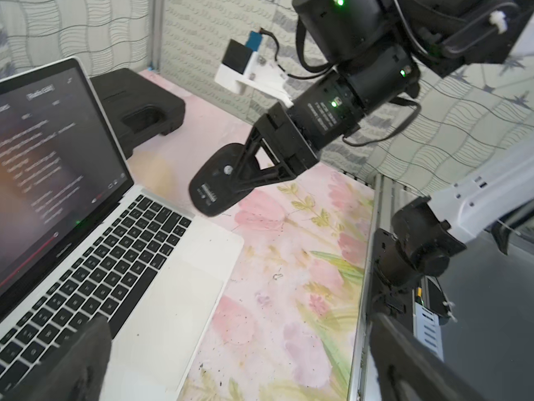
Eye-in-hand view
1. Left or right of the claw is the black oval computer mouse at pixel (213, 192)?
That's left.
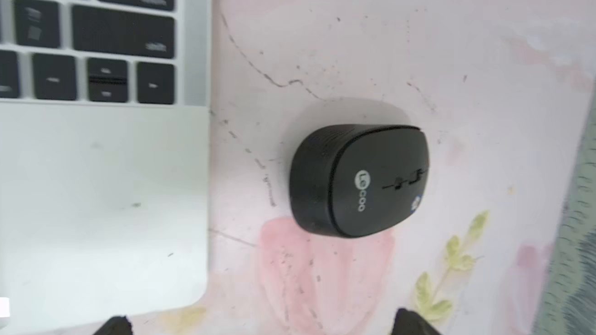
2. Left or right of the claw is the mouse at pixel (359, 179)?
That's right.
